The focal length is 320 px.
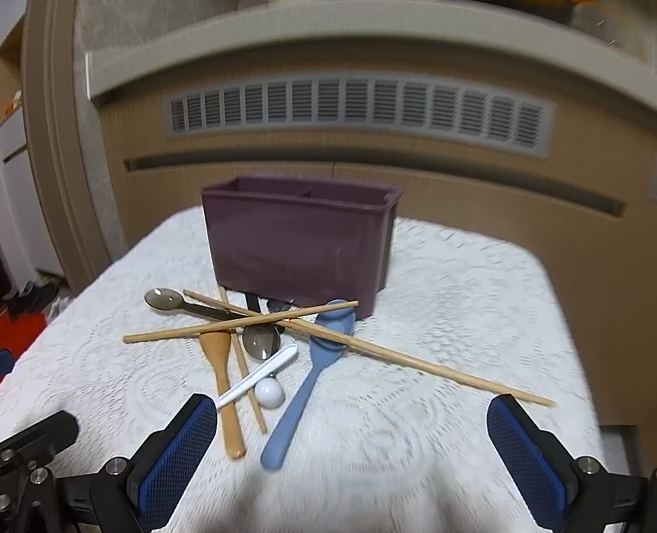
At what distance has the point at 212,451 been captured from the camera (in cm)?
18.6

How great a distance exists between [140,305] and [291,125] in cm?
31.0

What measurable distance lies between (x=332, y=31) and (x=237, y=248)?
11.46 inches

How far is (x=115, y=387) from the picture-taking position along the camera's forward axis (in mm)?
229

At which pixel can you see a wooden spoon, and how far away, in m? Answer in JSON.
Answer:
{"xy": [223, 381], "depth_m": 0.236}

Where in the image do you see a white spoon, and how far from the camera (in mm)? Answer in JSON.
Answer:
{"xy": [260, 376], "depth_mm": 239}

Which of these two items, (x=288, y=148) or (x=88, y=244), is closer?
(x=288, y=148)

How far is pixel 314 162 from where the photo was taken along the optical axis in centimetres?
45.9

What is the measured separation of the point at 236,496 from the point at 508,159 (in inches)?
18.17

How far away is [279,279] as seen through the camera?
30.5 centimetres

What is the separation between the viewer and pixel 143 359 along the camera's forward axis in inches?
10.19

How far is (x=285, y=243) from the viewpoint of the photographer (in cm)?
28.3

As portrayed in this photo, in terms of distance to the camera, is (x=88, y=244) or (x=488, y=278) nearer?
(x=488, y=278)

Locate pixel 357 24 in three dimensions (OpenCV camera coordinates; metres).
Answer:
(0.028, -0.299, 0.314)

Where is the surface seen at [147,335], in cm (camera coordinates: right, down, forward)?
(-18.1, 6.3, 27.9)

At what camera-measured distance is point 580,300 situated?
0.415 m

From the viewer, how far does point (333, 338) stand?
0.261 meters

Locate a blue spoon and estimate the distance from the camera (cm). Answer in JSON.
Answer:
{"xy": [312, 381], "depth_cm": 23.8}

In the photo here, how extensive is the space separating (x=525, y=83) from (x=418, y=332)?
34.1 centimetres

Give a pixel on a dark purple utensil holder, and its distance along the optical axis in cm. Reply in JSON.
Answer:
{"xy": [302, 245], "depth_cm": 27.7}

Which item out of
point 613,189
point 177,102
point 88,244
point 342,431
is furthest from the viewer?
point 88,244
